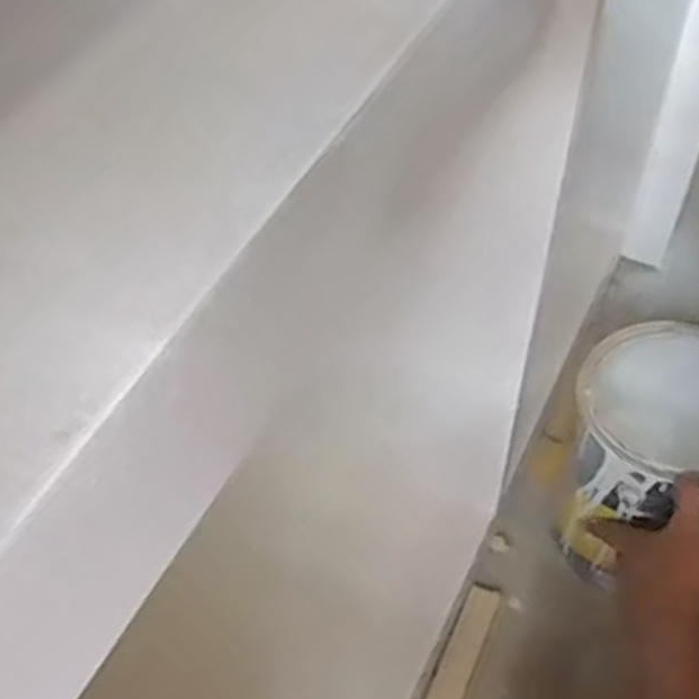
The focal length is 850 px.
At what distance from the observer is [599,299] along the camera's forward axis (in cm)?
101.4

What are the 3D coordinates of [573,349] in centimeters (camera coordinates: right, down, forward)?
(26.6, 0.3, 99.4)

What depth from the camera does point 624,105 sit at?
905mm

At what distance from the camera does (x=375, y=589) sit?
72.8 centimetres

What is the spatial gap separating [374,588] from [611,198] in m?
0.529

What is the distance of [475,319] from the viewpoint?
0.598 meters

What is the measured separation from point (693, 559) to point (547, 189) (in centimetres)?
27.9

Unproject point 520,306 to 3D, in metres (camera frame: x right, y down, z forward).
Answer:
(0.116, -0.027, 0.574)

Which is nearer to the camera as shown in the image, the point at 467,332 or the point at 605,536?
the point at 467,332

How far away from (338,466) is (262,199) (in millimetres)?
543

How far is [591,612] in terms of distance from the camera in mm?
740

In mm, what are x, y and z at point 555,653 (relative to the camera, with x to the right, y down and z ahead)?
(188, 277, 728)

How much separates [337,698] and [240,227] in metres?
0.552

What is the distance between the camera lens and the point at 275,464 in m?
0.727

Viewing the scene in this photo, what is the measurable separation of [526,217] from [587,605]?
406 mm

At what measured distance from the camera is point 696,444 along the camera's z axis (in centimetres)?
79.7

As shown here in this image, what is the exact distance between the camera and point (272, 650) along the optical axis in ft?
2.195

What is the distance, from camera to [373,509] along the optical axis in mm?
748

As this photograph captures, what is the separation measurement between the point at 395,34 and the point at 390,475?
0.534m
